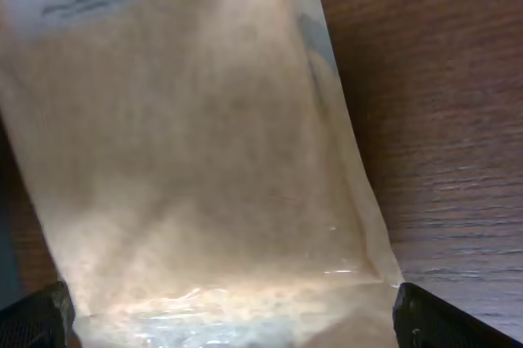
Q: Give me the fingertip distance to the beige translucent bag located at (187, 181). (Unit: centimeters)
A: The gap is 4.5 cm.
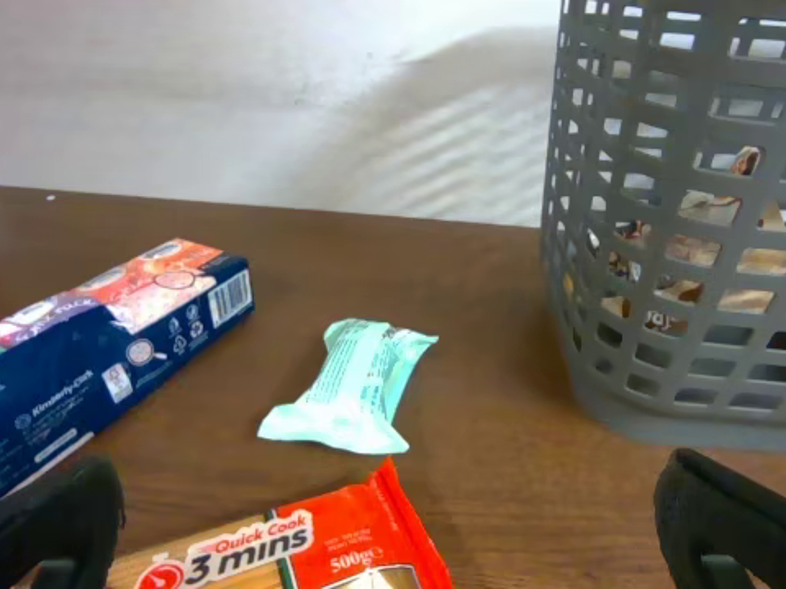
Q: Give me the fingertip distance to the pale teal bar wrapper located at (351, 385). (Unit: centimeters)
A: The gap is 21.9 cm.
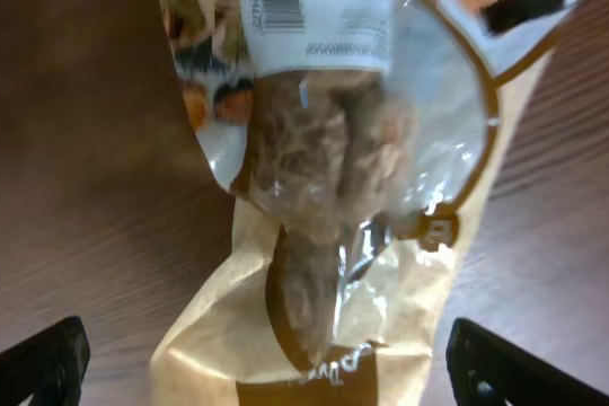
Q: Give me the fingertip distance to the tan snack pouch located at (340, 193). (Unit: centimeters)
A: The gap is 4.8 cm.
